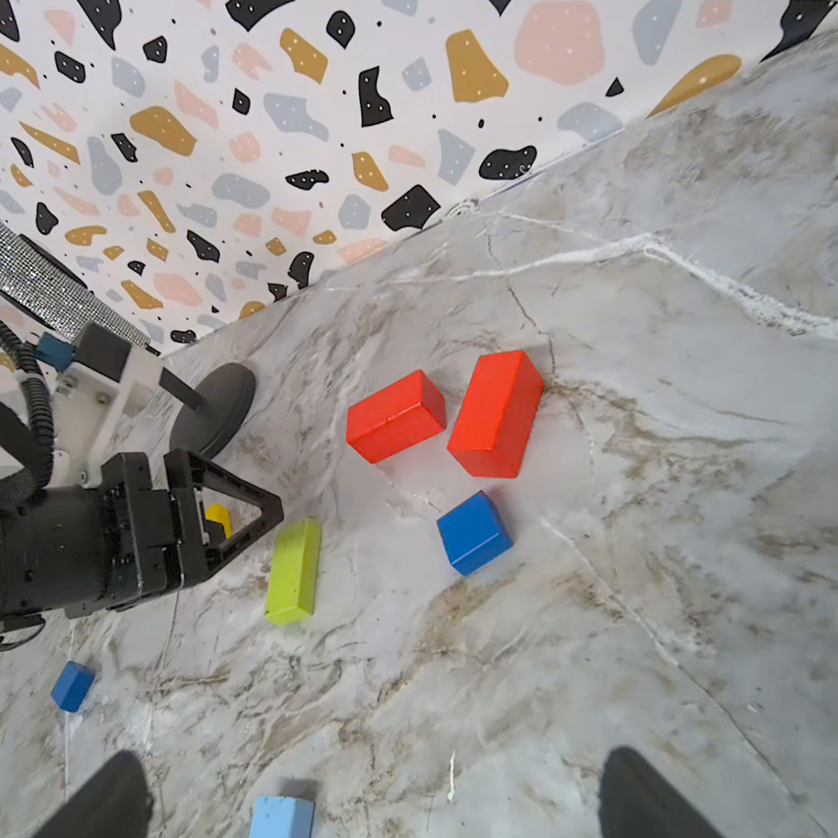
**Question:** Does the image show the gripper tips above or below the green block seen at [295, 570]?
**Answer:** Below.

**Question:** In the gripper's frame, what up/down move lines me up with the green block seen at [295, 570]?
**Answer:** Down: 13 cm.

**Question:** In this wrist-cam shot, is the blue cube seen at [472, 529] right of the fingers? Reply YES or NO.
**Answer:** YES.

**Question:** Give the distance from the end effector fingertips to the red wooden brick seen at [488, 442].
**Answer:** 21 cm.

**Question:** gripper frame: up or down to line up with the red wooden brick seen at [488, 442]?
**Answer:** Down.

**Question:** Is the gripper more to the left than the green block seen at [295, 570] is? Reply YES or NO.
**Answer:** NO.

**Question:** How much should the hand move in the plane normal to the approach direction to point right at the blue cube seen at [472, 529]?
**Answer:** Right: 5 cm; down: 7 cm.

